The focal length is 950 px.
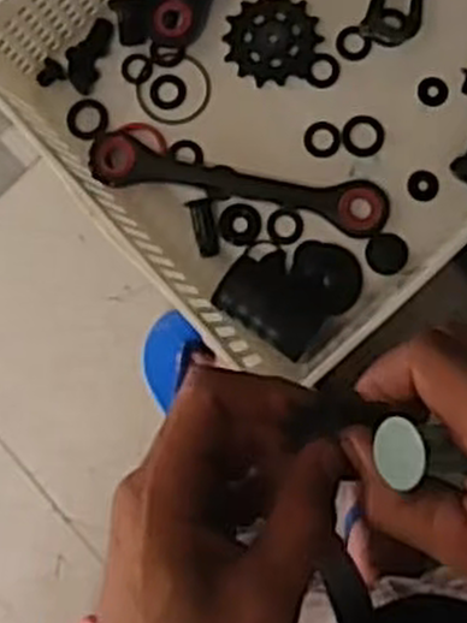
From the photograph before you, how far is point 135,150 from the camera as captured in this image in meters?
0.521

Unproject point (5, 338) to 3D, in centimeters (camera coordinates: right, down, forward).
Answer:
(-33.9, 3.4, 146.8)

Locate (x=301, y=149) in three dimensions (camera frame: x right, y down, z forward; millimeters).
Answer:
(38, -91, 524)

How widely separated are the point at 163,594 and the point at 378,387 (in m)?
0.100

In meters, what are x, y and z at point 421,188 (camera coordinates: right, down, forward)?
(0.104, -0.068, 0.516)

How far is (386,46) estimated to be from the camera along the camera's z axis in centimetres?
52.0

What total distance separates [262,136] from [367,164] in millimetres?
61

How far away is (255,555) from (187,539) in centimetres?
2.6

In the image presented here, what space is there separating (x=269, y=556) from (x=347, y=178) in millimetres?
237

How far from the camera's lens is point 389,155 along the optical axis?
0.520m

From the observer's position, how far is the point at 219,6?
0.527 metres

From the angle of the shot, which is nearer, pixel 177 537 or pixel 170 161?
pixel 177 537

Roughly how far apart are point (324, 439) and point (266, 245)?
18.0 centimetres

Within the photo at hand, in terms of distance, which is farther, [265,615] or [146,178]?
[146,178]

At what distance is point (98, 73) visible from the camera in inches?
21.19

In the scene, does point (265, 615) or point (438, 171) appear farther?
point (438, 171)

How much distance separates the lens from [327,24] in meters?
0.524

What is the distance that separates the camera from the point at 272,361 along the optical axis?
1.685 ft

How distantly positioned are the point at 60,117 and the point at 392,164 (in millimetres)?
193

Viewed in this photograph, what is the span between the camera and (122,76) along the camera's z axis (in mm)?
537

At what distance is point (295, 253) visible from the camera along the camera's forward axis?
1.711ft
